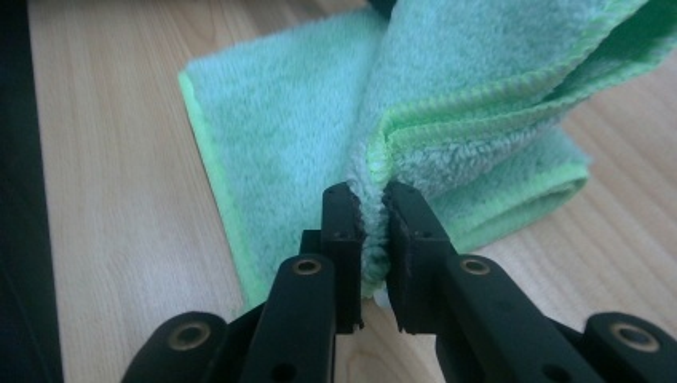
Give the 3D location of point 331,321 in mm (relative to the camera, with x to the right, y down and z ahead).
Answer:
(-1, 21, 57)

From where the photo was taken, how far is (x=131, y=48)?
7.74 inches

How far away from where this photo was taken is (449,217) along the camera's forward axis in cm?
10.0

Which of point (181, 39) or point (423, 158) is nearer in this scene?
point (423, 158)

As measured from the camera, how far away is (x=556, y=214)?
0.422 ft

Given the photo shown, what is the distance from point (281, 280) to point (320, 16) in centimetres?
16.7

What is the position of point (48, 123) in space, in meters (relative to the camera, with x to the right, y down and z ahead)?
(-0.150, -0.036, 0.179)

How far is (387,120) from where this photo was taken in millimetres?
96

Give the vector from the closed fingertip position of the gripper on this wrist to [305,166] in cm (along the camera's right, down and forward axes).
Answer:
(-2.1, -1.8, 2.1)

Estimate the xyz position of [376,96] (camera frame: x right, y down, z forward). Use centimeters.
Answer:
(1.2, -3.1, 11.0)

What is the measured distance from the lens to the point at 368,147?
0.097 m

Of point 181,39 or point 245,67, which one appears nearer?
point 245,67

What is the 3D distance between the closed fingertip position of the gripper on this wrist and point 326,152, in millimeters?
34

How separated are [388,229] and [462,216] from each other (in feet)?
0.079

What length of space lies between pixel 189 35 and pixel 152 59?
24 mm

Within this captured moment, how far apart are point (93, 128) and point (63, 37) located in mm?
82

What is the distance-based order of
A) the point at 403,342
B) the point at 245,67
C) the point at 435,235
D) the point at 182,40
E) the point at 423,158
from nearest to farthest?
the point at 435,235, the point at 423,158, the point at 403,342, the point at 245,67, the point at 182,40

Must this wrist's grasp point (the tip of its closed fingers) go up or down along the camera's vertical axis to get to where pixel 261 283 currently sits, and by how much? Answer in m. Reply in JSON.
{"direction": "down", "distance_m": 0.021}

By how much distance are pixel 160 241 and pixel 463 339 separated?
126 millimetres

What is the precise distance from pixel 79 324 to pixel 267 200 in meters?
0.088

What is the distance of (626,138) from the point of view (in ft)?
0.453

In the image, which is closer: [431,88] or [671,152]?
[431,88]

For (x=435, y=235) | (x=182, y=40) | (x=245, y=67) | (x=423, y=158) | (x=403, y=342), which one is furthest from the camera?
(x=182, y=40)

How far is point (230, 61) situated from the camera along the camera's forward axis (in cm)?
15.3

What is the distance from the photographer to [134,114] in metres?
0.175

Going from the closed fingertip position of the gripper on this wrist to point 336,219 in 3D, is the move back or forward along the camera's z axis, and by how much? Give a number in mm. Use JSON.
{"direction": "back", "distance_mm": 29}

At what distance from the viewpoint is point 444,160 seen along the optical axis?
96 mm
